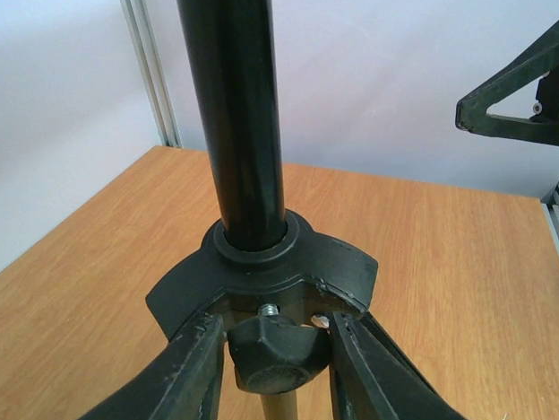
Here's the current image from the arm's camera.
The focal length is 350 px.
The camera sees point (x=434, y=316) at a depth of 38.6 cm.
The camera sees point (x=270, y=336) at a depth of 8.4 cm.
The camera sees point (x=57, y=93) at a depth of 51.3 cm.
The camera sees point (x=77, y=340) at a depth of 38.7 cm.
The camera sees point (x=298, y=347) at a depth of 8.7 cm.
